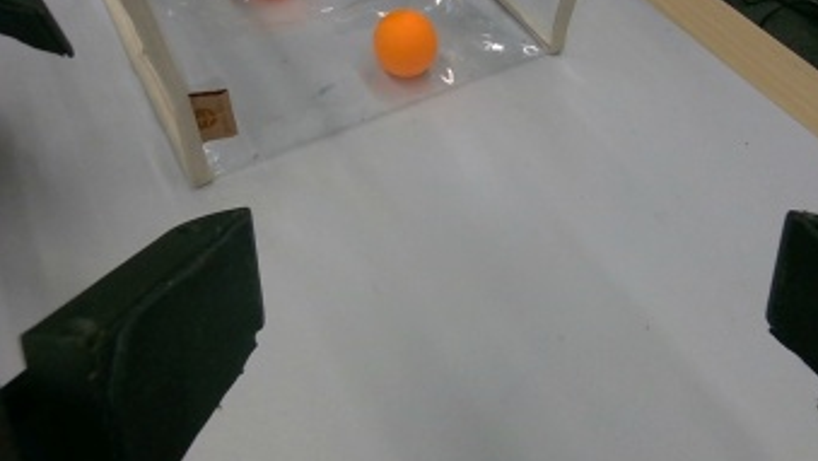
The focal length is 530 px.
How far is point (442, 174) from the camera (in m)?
0.297
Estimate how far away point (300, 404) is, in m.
0.220
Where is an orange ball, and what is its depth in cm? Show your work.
Pixel: (404, 32)
Edge pixels: (406, 8), (406, 76)
Apparent span = 76 - 8 = 68 px
Actual span ≈ 4.0 cm
Distance from the camera = focal length * actual span / apparent span = 530 * 4.0 / 68 = 31.2 cm
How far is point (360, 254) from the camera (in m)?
0.263
